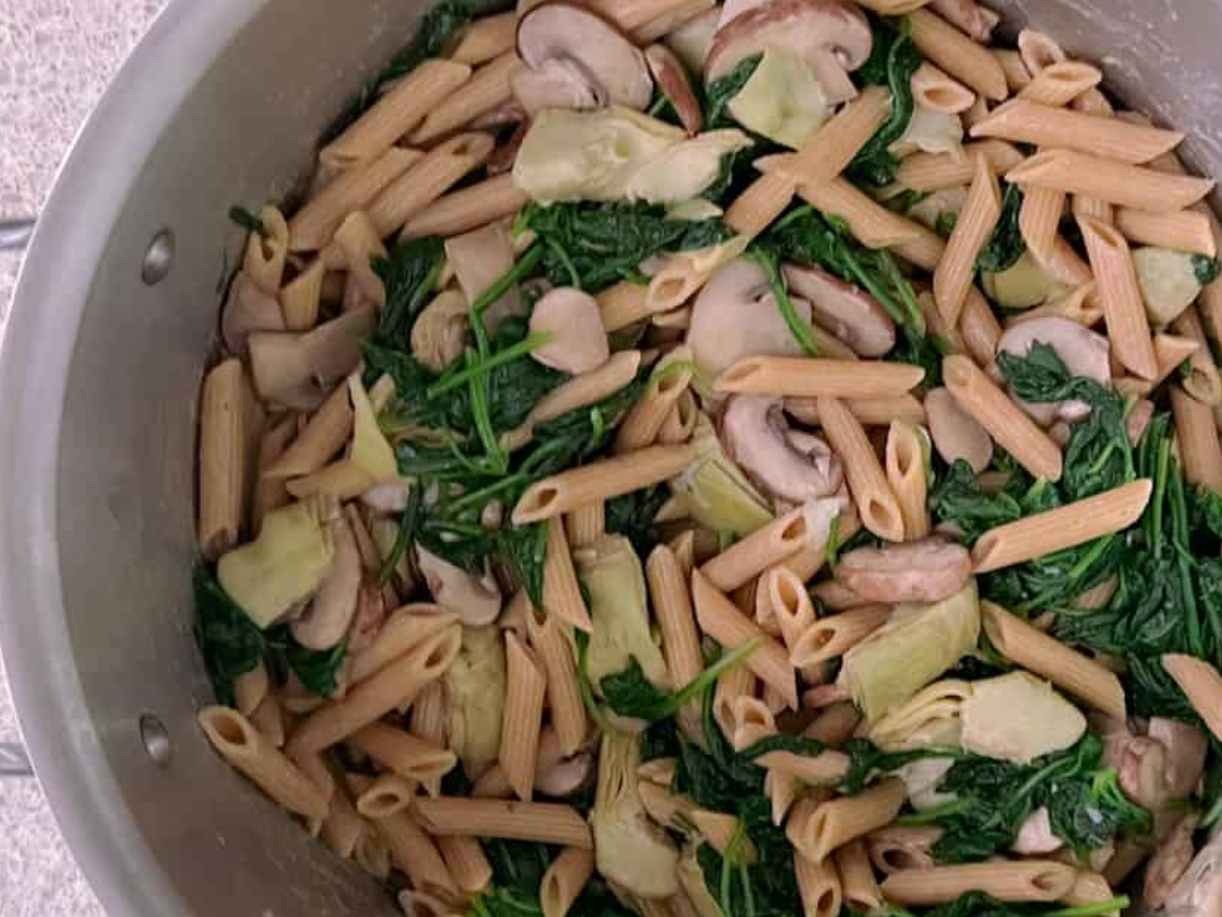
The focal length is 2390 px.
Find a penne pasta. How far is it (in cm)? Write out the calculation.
Pixel: (1061, 526)
Endpoints: (974, 558), (1150, 495)
Size in pixels = √((1150 − 974)² + (558 − 495)²) = 187 px
Actual size ≈ 4.4 cm
Distance from the camera = focal length × actual size ÷ size in pixels = 2390 × 4.4 ÷ 187 = 56.2 cm
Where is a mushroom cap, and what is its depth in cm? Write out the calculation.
Pixel: (793, 31)
Endpoints: (709, 47), (867, 19)
Size in pixels = √((867 − 709)² + (47 − 19)²) = 160 px
Actual size ≈ 3.7 cm
Distance from the camera = focal length × actual size ÷ size in pixels = 2390 × 3.7 ÷ 160 = 55.3 cm
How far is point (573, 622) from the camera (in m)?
0.573
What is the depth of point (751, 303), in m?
0.577
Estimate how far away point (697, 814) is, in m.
0.570
